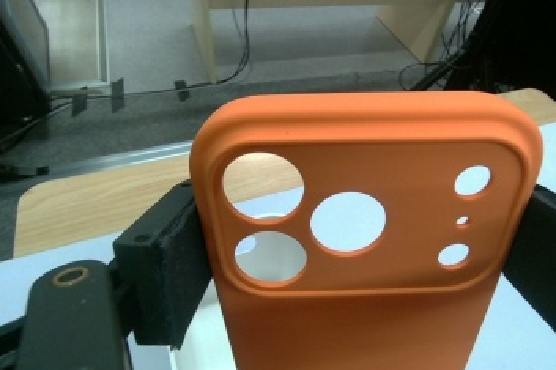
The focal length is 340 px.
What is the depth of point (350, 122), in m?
0.061
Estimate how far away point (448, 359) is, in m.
0.097
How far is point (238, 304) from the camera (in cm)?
8.2
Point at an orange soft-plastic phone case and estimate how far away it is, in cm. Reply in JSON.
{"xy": [377, 312], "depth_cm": 8.3}
